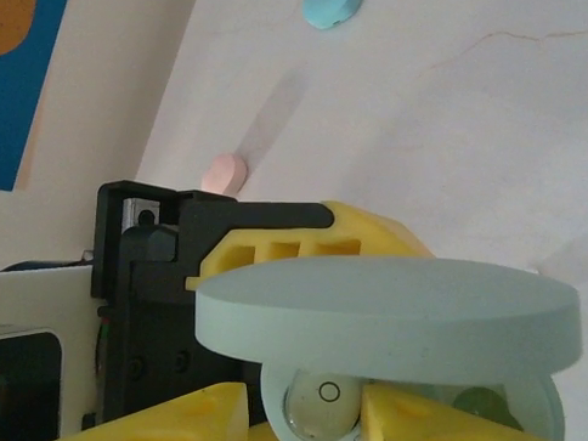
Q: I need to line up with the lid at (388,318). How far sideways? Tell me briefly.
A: 10 mm to the right, approximately.
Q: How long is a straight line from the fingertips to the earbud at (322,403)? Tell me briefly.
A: 7 mm, roughly.
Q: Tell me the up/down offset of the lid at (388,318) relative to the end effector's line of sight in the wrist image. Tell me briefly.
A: 38 mm up relative to the gripper axis.
